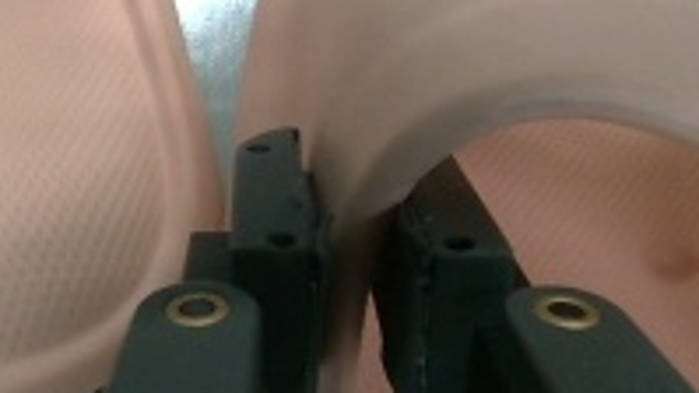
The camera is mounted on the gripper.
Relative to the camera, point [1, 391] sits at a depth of 10.9 centimeters.
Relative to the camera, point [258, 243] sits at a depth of 8.2 centimeters.
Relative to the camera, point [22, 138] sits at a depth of 13.1 centimeters.
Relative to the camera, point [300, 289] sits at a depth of 8.2 centimeters.
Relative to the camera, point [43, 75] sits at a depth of 14.1 centimeters.
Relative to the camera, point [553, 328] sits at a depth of 7.4 centimeters.
